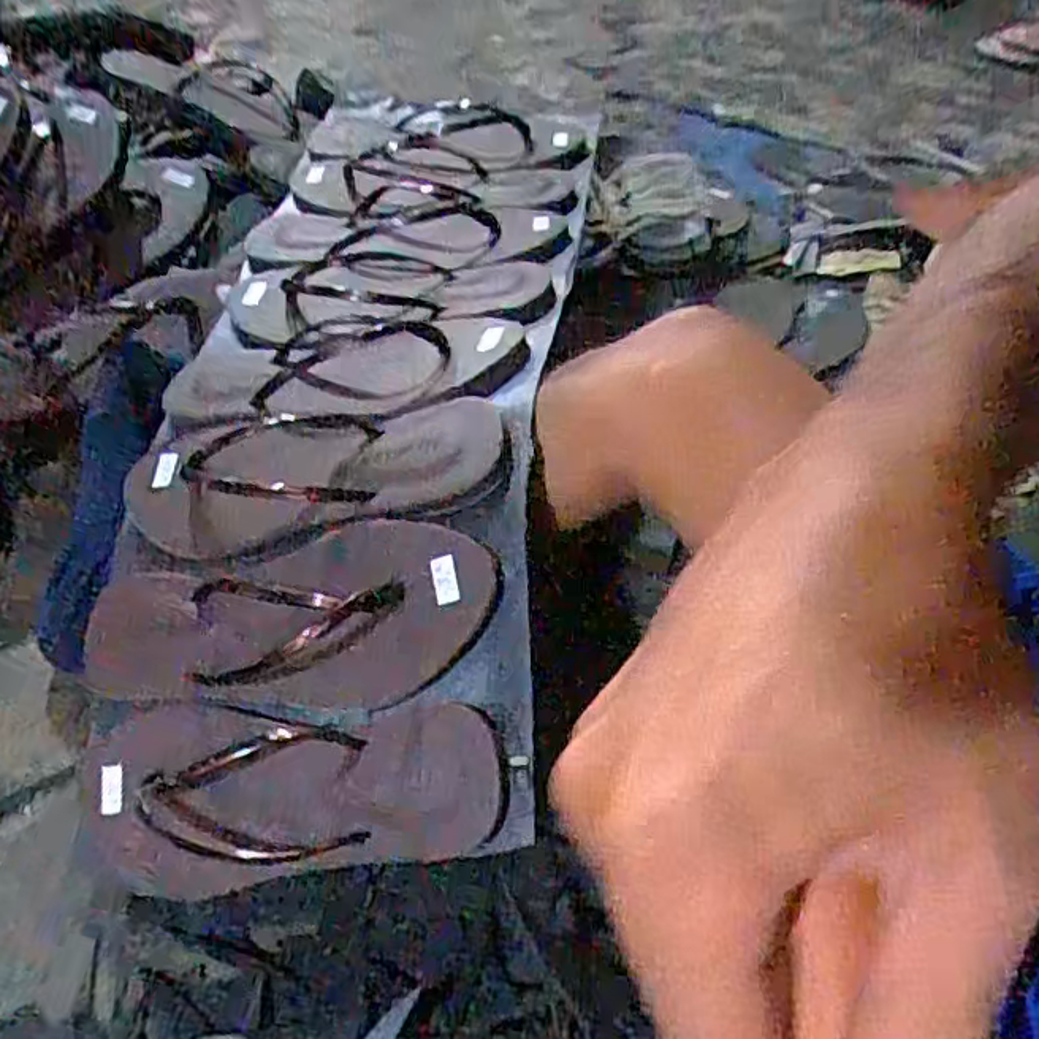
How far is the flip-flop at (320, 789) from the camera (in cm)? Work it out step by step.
Opposite edges: (87, 800), (507, 797)
True span ≈ 21.3 cm
Apparent span = √((507 - 87)² + (800 - 797)²) = 420 px
Focal length ≈ 890 px
Depth = focal length × true span / apparent span = 890 × 21.3 / 420 = 45.1 cm
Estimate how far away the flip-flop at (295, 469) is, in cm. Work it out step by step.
Opposite edges: (125, 507), (511, 452)
True span ≈ 22.2 cm
Apparent span = √((511 - 125)² + (507 - 452)²) = 390 px
Depth = focal length × true span / apparent span = 890 × 22.2 / 390 = 50.7 cm
